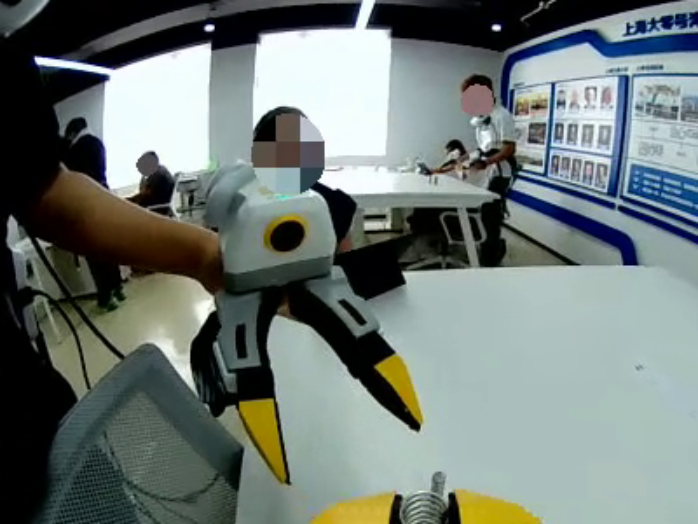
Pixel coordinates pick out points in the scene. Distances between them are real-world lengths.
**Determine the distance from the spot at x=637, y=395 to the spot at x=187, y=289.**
3.28 meters

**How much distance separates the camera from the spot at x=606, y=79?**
2.27 meters

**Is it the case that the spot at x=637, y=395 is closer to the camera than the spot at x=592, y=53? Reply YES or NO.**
YES

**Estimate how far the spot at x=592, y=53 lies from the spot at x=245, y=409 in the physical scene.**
3.63 meters

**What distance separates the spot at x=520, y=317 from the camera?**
0.63 meters

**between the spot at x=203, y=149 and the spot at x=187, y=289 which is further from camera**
the spot at x=203, y=149

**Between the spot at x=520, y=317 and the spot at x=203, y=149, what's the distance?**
4.75 meters

